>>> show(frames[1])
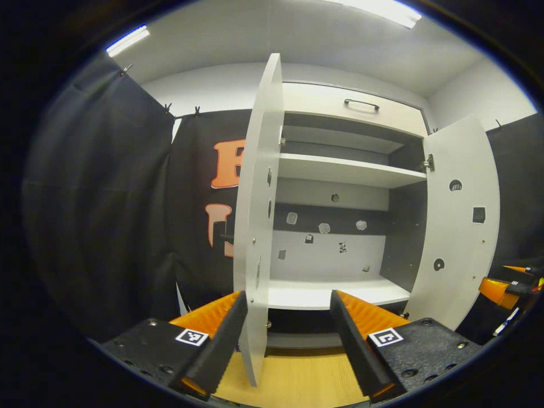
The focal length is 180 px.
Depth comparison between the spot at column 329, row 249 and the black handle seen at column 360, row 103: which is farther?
The spot at column 329, row 249
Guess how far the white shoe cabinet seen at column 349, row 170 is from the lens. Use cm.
22.2 cm
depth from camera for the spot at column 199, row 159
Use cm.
42.5 cm
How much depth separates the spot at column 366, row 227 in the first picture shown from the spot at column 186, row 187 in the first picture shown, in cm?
10.0 cm
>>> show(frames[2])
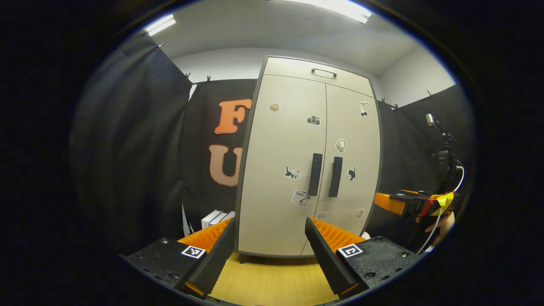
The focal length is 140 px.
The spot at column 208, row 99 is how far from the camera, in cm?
100.7 cm
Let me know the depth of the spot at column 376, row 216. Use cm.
77.1 cm
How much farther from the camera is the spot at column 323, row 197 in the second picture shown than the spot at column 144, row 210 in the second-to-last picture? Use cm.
10.6 cm
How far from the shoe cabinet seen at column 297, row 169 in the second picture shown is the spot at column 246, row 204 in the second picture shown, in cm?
21.5 cm
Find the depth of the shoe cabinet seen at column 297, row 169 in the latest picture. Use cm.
43.2 cm
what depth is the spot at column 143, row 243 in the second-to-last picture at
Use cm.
30.5 cm
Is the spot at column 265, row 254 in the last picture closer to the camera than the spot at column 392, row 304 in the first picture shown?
No
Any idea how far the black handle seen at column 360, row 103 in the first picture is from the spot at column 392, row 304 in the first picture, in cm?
33.8 cm
